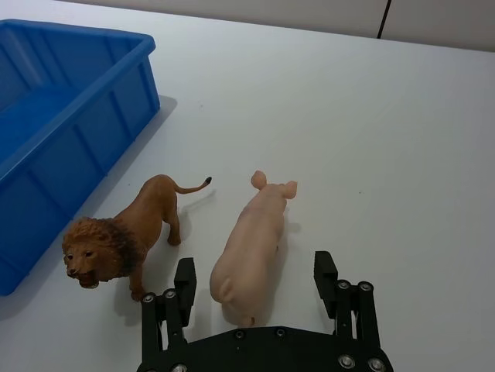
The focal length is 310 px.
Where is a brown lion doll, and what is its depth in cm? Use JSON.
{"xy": [105, 249], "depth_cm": 14.6}
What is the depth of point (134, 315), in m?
0.187
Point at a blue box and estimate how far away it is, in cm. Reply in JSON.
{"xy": [80, 96], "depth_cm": 21.9}
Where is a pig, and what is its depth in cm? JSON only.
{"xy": [240, 278], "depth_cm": 15.8}
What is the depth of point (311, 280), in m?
0.201
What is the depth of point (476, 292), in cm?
19.3
